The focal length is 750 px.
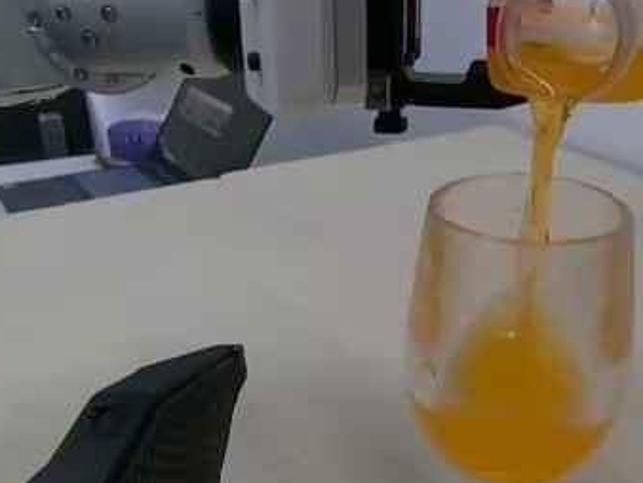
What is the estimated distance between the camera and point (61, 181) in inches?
41.80

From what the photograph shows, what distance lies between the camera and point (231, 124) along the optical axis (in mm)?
1118

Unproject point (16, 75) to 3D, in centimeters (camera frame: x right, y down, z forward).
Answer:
(-11.3, -6.2, 30.0)

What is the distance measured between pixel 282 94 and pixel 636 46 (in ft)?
0.348

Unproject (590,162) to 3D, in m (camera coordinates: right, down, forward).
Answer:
(0.299, -0.089, 0.815)

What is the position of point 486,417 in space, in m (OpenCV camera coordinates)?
(0.046, 0.050, 0.206)

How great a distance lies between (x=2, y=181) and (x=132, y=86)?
82.5cm

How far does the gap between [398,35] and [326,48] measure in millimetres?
27

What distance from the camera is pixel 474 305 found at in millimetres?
203

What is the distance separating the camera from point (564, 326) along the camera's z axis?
19.7 centimetres

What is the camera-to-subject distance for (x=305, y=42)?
0.236m

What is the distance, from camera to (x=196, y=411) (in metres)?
0.086

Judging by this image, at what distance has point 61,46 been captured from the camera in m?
0.293

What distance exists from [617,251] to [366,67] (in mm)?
101

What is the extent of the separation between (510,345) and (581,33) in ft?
0.296

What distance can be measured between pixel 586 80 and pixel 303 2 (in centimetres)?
8.7

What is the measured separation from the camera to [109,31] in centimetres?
28.8

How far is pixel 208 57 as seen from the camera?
0.949 ft
